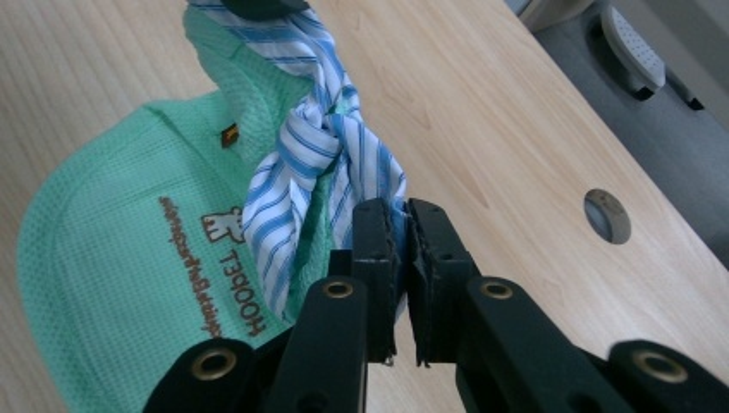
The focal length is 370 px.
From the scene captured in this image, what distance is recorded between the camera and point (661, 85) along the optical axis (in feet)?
4.35

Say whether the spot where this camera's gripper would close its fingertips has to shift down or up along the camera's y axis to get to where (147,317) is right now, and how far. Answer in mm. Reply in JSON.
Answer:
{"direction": "down", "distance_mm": 42}

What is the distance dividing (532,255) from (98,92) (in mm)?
289

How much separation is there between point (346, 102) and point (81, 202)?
0.501ft

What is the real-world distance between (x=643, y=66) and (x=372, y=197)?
5.536 ft

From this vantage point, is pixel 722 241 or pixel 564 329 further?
pixel 722 241

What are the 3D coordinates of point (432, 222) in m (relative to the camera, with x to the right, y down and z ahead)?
(0.017, 0.004, 0.090)

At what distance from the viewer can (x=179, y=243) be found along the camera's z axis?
187mm

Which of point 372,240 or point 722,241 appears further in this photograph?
point 722,241

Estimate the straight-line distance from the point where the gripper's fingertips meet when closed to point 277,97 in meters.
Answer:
0.07

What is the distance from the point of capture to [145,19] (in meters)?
0.23

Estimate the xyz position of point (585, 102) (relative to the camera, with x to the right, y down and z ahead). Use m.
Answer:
(0.212, -0.100, 0.353)

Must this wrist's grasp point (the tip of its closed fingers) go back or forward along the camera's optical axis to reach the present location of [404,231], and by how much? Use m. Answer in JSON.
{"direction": "back", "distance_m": 0.019}

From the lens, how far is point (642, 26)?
3.337 feet

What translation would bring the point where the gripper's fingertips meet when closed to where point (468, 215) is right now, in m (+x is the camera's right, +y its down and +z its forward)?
(0.063, -0.002, 0.144)

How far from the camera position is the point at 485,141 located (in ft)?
0.95

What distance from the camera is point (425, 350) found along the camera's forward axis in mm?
78

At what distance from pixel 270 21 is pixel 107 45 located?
0.17m

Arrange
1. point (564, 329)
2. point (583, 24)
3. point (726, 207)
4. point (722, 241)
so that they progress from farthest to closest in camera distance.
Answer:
point (583, 24) → point (726, 207) → point (722, 241) → point (564, 329)

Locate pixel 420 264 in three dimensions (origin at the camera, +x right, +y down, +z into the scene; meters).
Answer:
(0.013, 0.012, 0.082)

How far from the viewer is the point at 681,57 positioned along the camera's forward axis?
3.200 ft

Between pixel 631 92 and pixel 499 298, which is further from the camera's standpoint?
pixel 631 92

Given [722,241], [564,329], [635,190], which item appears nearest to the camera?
[564,329]

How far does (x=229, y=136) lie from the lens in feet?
0.69

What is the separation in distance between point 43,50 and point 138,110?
0.200 feet

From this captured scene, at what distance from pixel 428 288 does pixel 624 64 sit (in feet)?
5.66

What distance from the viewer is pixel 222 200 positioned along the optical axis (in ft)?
0.66
